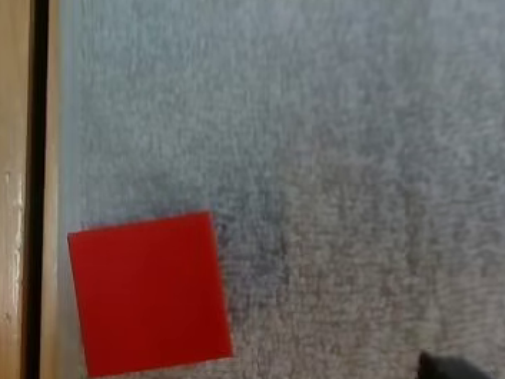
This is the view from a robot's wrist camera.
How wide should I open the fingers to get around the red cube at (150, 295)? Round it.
I'd estimate 4 cm.
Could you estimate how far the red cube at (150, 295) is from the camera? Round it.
23 cm or so.
